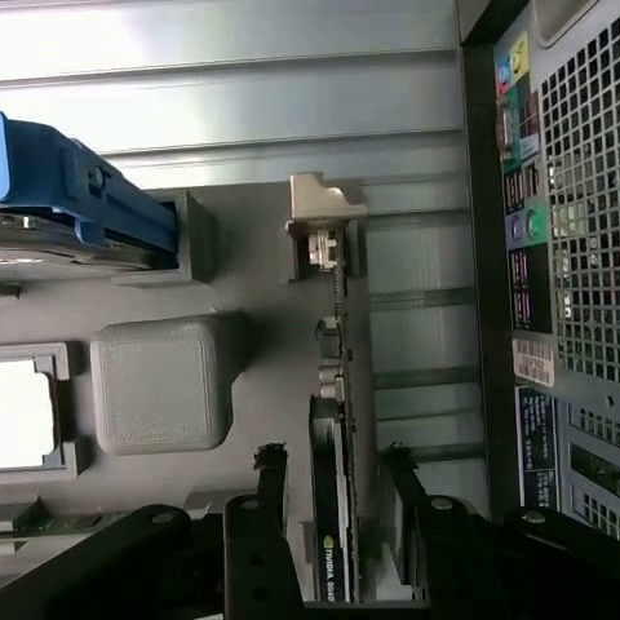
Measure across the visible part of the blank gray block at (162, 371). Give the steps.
True size ≈ 2.9 cm
Edges: (159, 321), (169, 452)
Apparent size = √((169 − 159)² + (452 − 321)²) = 131 px
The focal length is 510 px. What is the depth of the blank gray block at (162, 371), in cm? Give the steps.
Depth = focal length × true size ÷ apparent size = 510 × 2.9 ÷ 131 = 11.3 cm
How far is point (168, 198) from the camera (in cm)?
20.9
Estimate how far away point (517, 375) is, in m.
0.240
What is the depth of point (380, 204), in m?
0.254
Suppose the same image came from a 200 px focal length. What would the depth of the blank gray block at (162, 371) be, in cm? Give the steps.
Depth = focal length × true size ÷ apparent size = 200 × 2.9 ÷ 131 = 4.4 cm
